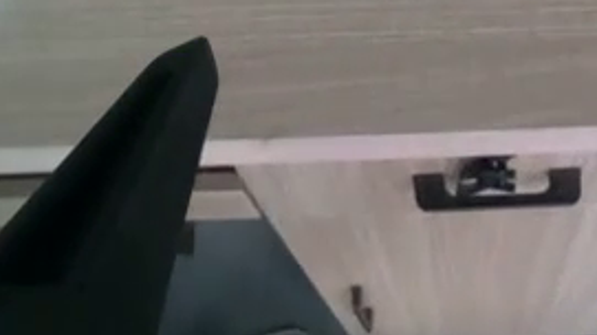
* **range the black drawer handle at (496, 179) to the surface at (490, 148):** 44mm
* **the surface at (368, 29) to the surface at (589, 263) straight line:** 346mm
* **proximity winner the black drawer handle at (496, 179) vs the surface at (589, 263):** The black drawer handle at (496, 179)
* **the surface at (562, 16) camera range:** 391mm
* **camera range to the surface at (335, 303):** 762mm
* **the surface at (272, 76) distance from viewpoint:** 408mm
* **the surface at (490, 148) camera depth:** 381mm
